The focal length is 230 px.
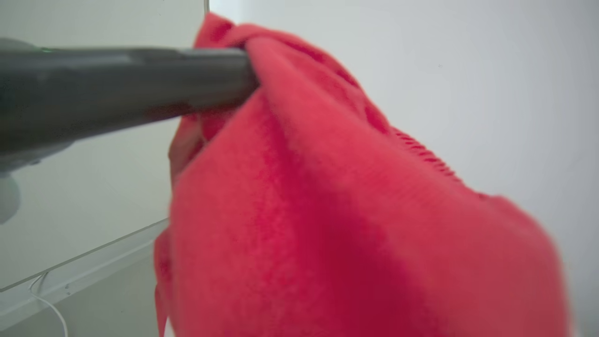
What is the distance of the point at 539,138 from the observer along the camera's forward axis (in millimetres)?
401

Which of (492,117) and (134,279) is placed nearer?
(492,117)

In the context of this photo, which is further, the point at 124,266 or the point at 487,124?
the point at 124,266

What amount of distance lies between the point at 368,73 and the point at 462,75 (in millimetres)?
205

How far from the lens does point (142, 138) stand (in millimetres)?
618

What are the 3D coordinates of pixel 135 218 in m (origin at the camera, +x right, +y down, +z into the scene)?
(-0.485, 0.095, 0.667)

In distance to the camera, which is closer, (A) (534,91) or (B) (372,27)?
(A) (534,91)

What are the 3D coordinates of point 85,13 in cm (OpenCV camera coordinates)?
(-44.8, -36.3, 44.4)

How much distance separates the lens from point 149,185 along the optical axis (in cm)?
67.1

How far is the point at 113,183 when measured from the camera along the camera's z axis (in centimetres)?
59.2

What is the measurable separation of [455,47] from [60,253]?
3.310 ft

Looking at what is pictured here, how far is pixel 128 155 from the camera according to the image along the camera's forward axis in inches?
23.66

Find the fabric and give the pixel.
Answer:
(355, 220)

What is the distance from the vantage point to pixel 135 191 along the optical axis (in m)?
0.642

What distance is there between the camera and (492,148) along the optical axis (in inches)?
17.91

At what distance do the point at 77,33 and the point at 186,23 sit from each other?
0.250 meters

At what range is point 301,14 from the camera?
62.5cm

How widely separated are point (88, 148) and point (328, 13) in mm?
680
